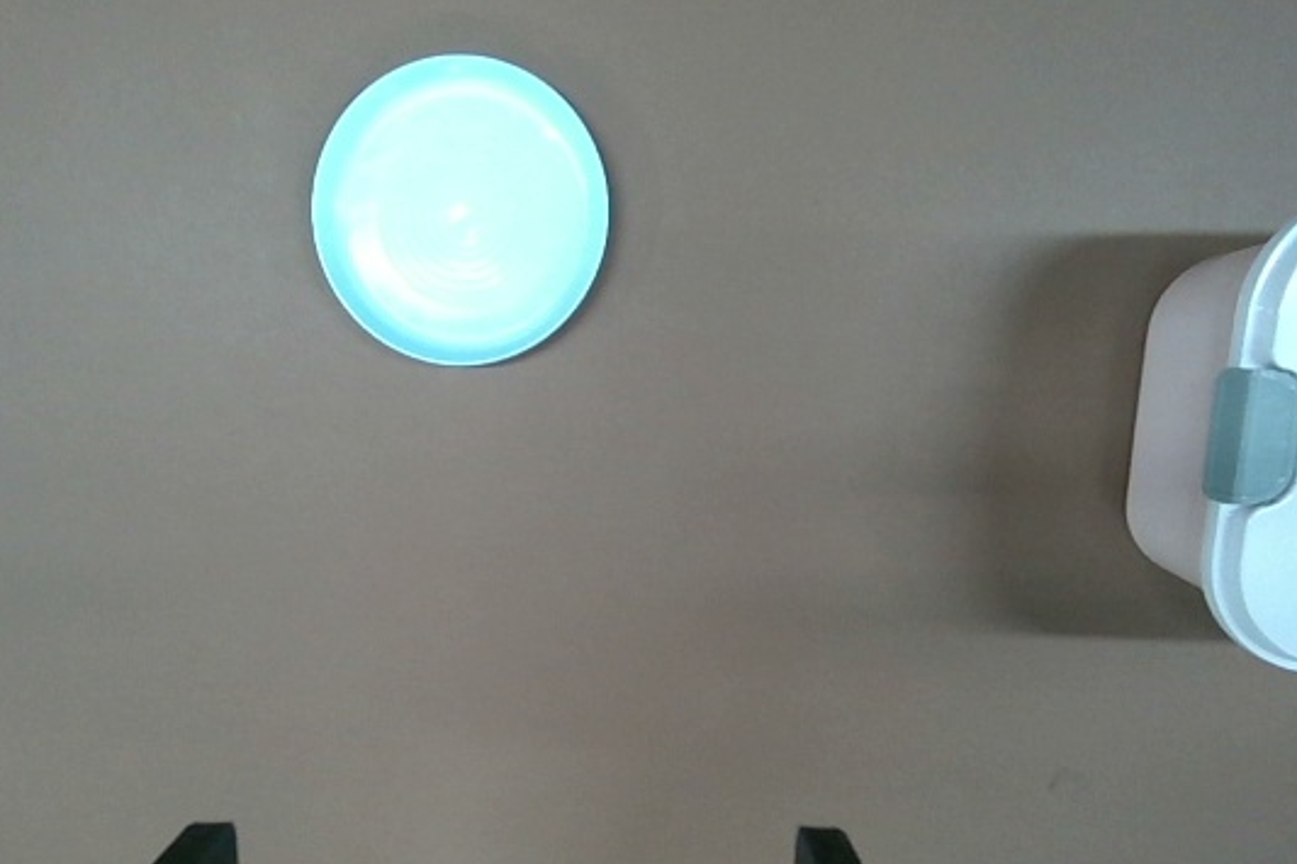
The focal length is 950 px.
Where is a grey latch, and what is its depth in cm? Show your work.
Location: (1256, 434)
Endpoints: (1245, 508), (1265, 368)
Apparent size = √((1265 - 1245)² + (508 - 368)²) = 141 px
Actual size ≈ 6.7 cm
Depth = focal length × actual size / apparent size = 950 × 6.7 / 141 = 45.1 cm
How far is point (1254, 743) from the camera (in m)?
0.632
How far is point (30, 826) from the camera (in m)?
0.694
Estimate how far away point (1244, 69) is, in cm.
55.7
